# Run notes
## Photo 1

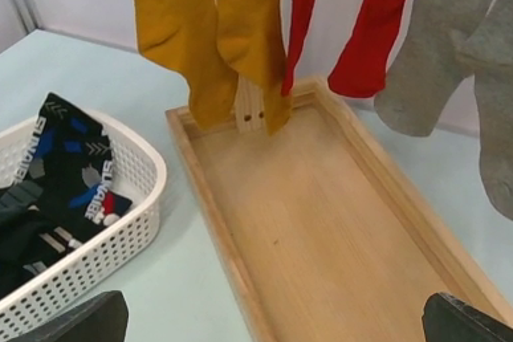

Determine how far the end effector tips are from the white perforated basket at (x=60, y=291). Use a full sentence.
The Euclidean distance from the gripper fingertips to the white perforated basket at (x=60, y=291) is 441 millimeters.

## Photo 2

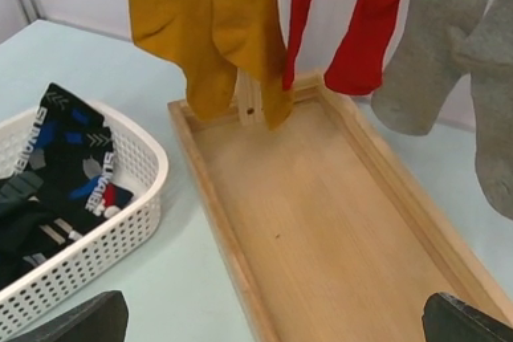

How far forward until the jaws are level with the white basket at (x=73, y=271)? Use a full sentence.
The forward offset of the white basket at (x=73, y=271) from the gripper's fingertips along the approach axis is 229 millimeters.

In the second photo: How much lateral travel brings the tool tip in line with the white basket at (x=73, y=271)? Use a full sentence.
The lateral offset of the white basket at (x=73, y=271) from the gripper fingertips is 208 millimeters left.

